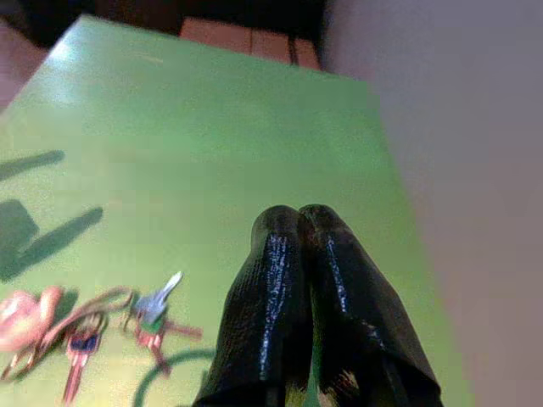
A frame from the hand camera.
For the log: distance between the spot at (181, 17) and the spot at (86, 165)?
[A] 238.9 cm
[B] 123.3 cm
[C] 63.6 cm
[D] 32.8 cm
C
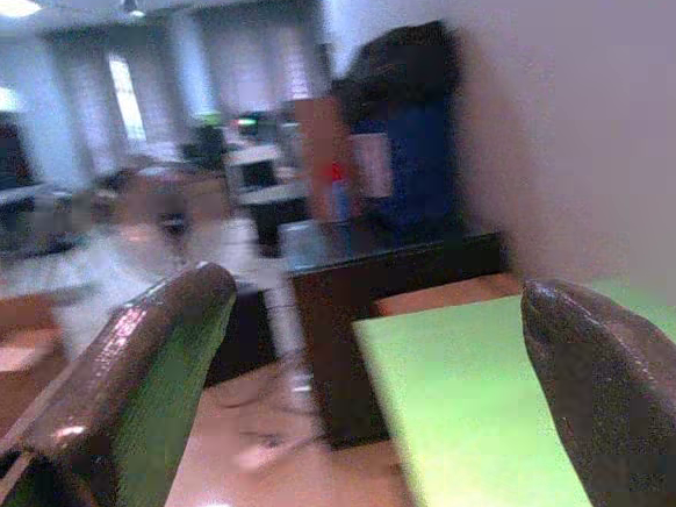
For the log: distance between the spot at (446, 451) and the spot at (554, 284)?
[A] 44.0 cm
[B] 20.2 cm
A
